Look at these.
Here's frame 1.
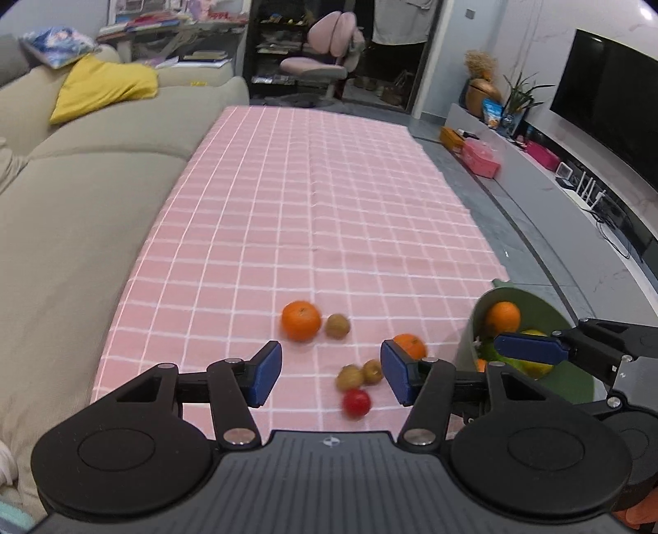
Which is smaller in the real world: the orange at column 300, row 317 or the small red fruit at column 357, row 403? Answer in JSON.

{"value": "small red fruit"}

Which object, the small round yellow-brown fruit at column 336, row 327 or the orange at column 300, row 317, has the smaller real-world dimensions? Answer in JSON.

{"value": "small round yellow-brown fruit"}

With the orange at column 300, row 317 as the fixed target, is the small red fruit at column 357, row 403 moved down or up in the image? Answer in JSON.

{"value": "up"}

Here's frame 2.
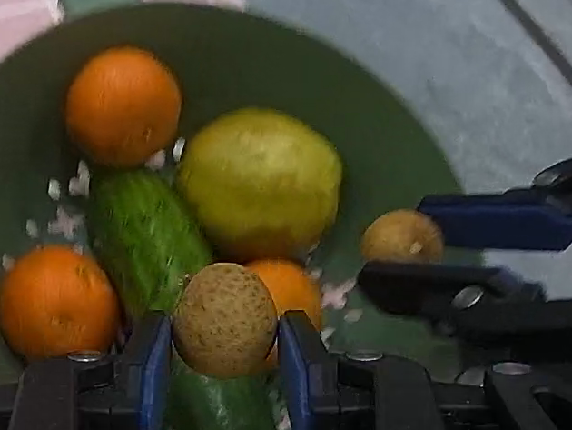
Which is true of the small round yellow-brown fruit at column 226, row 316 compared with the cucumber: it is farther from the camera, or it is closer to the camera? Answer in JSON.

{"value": "closer"}

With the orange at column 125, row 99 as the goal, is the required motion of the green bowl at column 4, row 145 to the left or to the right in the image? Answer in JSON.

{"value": "right"}

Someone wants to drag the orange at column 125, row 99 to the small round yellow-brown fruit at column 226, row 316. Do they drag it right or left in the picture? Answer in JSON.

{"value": "right"}

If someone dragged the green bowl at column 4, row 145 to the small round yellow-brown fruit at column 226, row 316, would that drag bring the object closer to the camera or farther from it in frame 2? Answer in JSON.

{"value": "closer"}

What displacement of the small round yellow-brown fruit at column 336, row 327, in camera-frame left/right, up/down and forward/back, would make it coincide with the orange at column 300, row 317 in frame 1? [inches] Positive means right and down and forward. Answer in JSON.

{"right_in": -1.5, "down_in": -0.5, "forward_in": -0.8}

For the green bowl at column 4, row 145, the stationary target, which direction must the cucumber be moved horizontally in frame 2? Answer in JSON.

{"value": "left"}

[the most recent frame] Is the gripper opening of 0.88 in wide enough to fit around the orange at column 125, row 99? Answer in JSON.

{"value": false}

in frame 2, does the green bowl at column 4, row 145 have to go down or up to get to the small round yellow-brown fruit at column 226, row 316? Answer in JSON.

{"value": "down"}

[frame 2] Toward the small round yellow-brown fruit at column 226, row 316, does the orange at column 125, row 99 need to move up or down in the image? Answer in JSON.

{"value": "down"}

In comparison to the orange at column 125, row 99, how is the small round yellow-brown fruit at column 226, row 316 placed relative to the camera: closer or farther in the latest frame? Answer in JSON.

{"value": "closer"}

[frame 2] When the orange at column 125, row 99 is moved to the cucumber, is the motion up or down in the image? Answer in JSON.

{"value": "down"}

